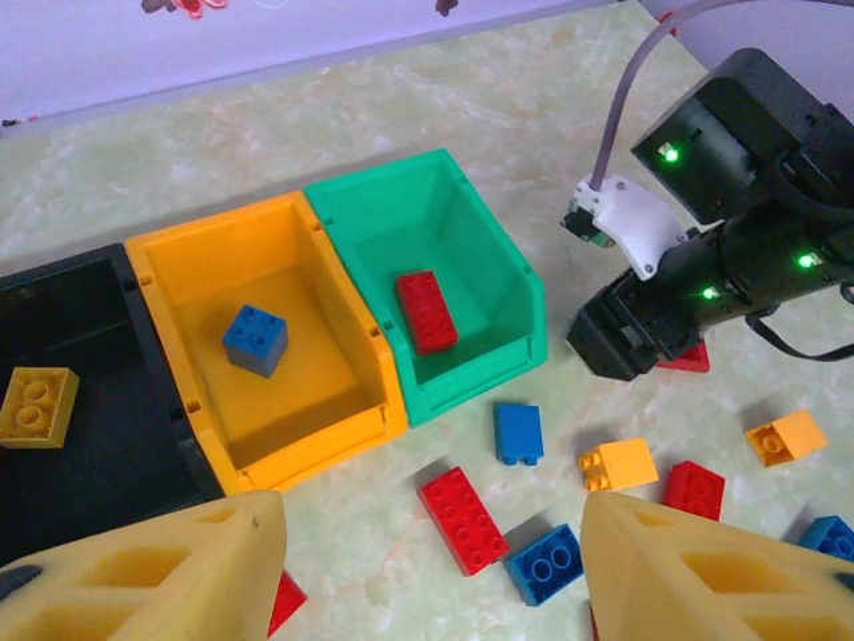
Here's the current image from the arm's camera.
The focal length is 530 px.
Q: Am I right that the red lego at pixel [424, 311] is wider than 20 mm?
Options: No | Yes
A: Yes
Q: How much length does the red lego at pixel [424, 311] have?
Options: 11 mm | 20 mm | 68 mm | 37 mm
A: 68 mm
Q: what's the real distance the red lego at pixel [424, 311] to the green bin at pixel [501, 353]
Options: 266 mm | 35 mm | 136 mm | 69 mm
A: 69 mm
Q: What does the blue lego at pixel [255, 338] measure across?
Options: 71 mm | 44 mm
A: 44 mm
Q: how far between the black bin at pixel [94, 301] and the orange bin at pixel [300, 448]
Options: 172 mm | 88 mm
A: 172 mm
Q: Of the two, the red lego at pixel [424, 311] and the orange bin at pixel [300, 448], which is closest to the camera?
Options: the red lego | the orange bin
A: the orange bin
